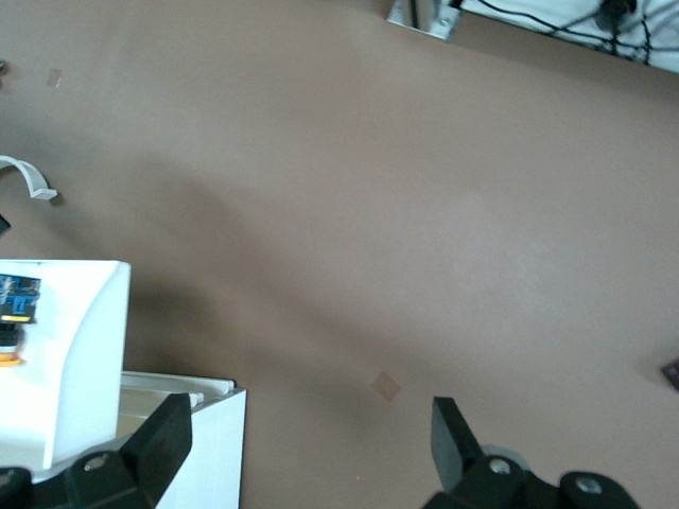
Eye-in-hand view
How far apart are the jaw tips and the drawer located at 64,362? 24.1cm
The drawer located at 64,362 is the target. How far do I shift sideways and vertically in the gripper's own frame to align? 19.5cm left, then 3.5cm down
